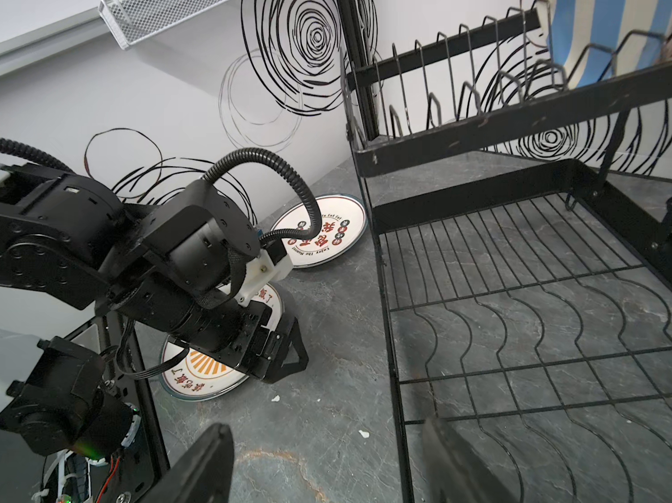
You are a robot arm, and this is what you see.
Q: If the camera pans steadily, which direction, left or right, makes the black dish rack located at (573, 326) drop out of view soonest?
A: left
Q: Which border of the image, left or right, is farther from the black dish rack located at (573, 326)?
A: left
